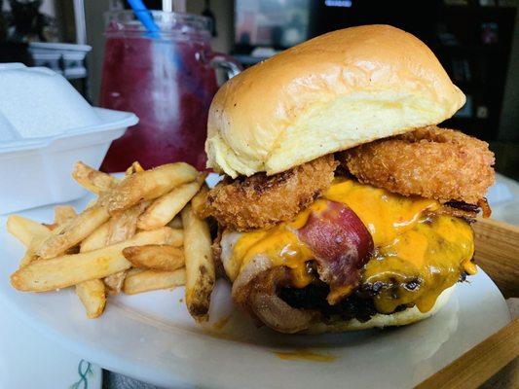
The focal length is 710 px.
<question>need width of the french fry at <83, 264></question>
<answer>about 12mm</answer>
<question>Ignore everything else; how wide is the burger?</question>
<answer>about 125mm</answer>
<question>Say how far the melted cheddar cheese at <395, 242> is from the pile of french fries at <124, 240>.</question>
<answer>about 128mm</answer>
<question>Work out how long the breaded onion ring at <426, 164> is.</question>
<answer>about 71mm</answer>
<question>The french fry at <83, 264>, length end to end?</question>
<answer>about 74mm</answer>
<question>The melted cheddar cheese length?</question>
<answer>about 106mm</answer>
